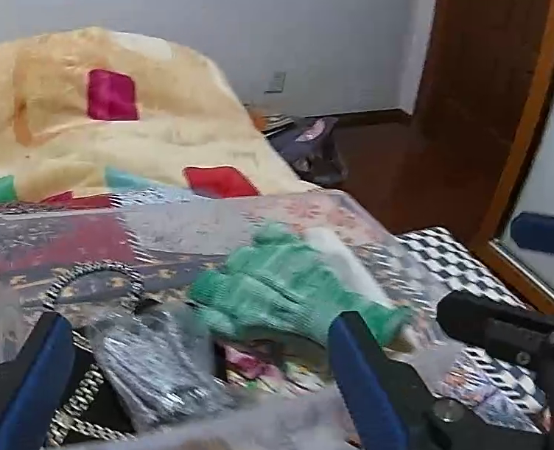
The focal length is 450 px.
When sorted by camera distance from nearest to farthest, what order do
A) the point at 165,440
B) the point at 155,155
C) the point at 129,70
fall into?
1. the point at 165,440
2. the point at 155,155
3. the point at 129,70

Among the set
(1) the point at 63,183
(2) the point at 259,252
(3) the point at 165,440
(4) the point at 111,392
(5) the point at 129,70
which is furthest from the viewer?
(5) the point at 129,70

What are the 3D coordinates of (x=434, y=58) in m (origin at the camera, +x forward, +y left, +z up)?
(2.105, -0.826, 0.824)

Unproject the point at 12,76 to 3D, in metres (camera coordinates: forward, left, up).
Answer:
(0.571, 0.393, 0.224)

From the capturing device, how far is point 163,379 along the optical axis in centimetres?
18.1

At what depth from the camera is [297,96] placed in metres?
1.968

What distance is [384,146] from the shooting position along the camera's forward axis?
216.6cm

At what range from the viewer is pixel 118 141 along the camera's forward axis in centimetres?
58.6

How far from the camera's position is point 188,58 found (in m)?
0.805

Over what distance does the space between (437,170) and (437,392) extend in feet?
6.394

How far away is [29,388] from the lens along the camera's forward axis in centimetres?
7.8

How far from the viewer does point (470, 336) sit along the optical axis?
14.6cm

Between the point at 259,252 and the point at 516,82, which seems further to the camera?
the point at 516,82

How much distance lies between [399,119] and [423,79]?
0.267 m

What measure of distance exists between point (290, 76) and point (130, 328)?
1.824 meters

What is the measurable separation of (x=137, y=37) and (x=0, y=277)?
0.631 m

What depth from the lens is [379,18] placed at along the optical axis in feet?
6.448

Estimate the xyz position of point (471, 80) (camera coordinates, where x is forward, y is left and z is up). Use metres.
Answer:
(1.939, -0.947, 0.660)

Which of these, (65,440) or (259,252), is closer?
(65,440)

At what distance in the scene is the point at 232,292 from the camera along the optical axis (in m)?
0.243

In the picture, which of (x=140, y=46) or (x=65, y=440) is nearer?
(x=65, y=440)

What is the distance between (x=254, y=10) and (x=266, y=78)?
0.304 m

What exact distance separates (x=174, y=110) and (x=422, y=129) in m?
1.865
